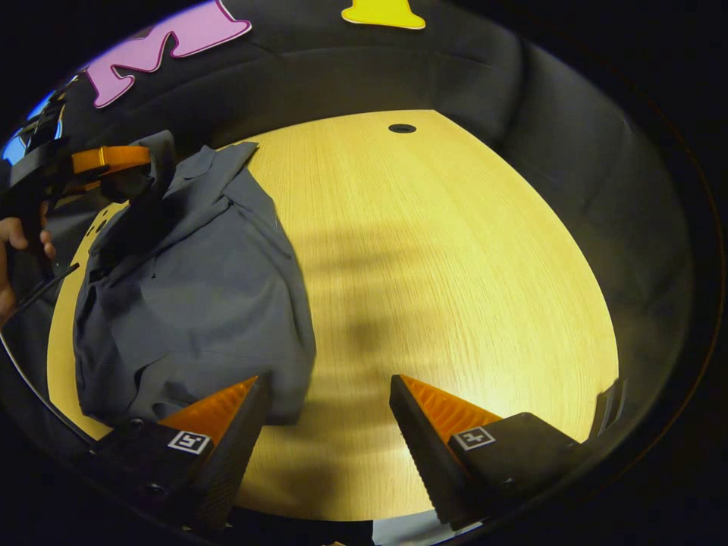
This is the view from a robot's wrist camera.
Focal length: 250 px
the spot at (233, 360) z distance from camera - 17.8 centimeters
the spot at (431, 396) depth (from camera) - 11.3 centimeters
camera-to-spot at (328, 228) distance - 27.0 centimeters
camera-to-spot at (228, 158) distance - 37.4 centimeters
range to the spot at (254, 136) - 45.6 centimeters
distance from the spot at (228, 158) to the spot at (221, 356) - 41.7 centimeters
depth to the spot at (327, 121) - 45.4 centimeters
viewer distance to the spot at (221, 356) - 17.9 centimeters
